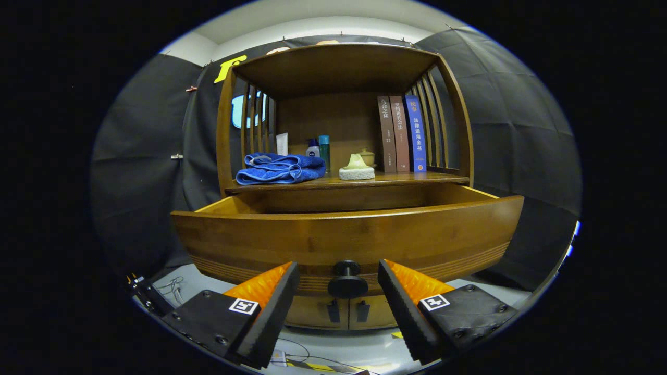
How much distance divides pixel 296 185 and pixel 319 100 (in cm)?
48.5

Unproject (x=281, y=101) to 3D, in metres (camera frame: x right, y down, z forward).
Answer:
(-0.232, -0.440, 0.582)

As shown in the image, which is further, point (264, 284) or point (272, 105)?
point (272, 105)

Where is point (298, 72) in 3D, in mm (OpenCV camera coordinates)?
(-114, -413, 366)

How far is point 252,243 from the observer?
15.5cm

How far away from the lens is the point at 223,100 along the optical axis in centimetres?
27.6

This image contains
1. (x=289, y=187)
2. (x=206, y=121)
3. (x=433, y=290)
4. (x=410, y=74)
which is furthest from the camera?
(x=206, y=121)

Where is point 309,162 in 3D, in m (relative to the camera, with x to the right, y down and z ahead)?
(-0.065, -0.084, 0.386)

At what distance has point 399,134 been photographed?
437mm

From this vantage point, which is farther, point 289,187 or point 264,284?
point 289,187

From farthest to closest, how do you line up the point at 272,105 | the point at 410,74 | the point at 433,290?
the point at 272,105 > the point at 410,74 > the point at 433,290

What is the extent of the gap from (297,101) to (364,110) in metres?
0.273

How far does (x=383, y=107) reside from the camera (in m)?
0.422

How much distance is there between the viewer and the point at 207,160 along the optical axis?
3.125ft

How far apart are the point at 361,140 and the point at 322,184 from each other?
38.1 cm

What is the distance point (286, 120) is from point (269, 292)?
0.679 m

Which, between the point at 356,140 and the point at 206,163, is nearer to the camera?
the point at 356,140

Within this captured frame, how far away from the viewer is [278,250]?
155mm

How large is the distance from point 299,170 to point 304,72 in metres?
0.361

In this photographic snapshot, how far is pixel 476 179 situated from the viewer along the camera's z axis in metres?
0.677

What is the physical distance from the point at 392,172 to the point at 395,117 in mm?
186

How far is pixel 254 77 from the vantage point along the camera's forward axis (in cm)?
34.2

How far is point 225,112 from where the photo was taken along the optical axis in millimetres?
293
